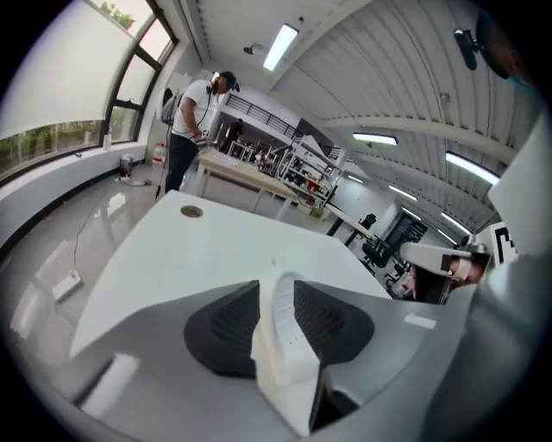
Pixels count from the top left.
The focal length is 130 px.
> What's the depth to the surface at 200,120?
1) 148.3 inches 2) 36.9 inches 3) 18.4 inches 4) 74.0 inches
2
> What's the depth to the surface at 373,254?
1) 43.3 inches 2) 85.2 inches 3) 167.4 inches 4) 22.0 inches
2
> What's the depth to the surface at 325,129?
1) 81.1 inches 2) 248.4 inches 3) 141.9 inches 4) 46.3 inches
3
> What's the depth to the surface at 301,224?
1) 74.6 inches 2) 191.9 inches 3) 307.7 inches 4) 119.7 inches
4
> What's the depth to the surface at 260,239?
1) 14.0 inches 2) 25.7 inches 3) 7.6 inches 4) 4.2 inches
1
